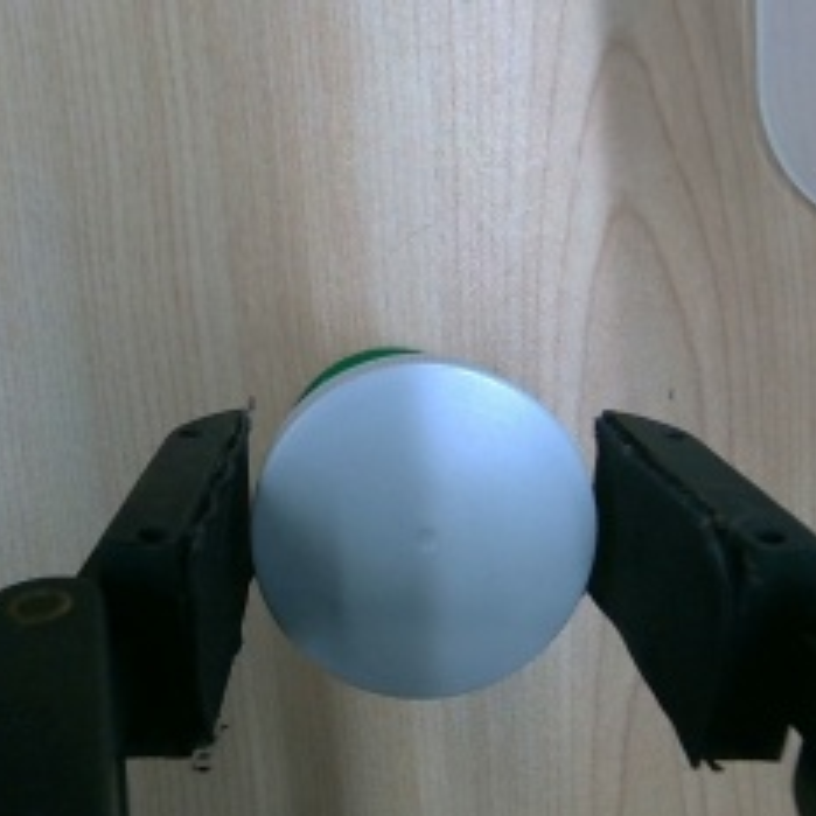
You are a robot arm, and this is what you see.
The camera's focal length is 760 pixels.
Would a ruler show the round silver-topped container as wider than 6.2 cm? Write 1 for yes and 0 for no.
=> 0
